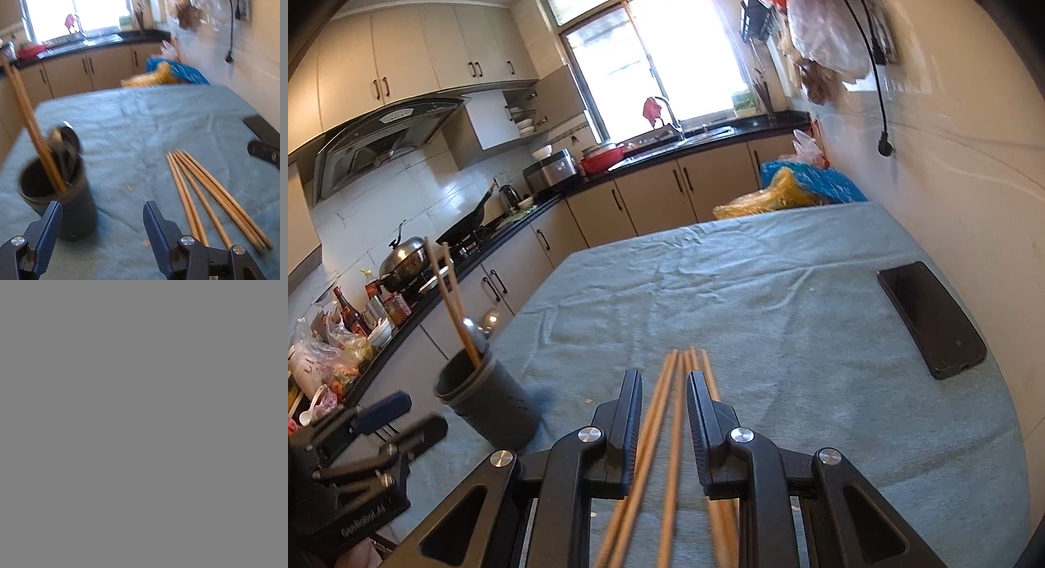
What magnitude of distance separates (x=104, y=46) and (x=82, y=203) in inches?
56.24

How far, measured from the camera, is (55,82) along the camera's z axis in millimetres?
1412

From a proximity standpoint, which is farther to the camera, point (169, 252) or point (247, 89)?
point (247, 89)

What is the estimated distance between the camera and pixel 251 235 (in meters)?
0.202

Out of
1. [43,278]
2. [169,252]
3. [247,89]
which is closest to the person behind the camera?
[169,252]

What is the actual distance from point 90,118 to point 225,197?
371mm

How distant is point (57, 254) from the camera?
190 millimetres

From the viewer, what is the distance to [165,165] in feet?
1.072

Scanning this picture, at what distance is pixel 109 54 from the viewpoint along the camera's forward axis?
137.0 centimetres

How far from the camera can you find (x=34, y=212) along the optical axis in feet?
0.789

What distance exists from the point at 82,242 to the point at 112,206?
7.2 centimetres

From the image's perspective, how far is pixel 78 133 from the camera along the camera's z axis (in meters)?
0.416

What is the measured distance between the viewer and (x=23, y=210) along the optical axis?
9.43 inches

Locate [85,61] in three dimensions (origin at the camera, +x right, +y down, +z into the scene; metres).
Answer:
(-0.418, -0.664, 1.369)

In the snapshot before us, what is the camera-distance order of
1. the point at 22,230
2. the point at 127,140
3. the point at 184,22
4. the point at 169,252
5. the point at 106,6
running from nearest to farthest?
the point at 169,252, the point at 22,230, the point at 127,140, the point at 184,22, the point at 106,6

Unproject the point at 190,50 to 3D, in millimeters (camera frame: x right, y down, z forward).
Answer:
(362, -599, 1092)

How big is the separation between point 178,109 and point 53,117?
14.06 inches

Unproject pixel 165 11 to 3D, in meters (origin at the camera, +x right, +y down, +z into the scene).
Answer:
(0.272, -1.097, 1.266)

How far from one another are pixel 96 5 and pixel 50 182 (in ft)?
6.871

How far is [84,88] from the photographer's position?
4.957 feet

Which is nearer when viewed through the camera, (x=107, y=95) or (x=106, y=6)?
(x=107, y=95)

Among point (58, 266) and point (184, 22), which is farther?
point (184, 22)

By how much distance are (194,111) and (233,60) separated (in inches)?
17.73
